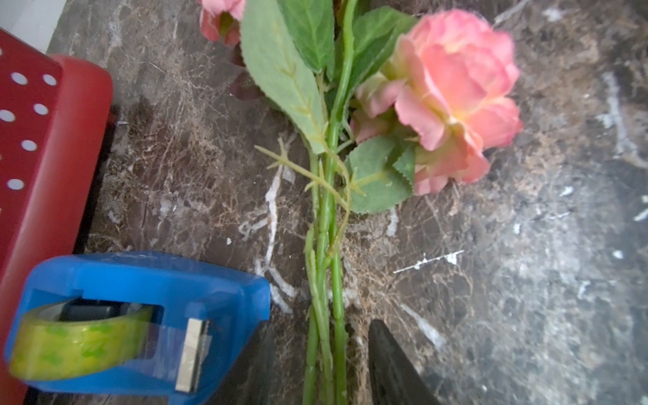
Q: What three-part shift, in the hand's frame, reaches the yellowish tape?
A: left by 10.2 cm, down by 0.0 cm, back by 0.8 cm
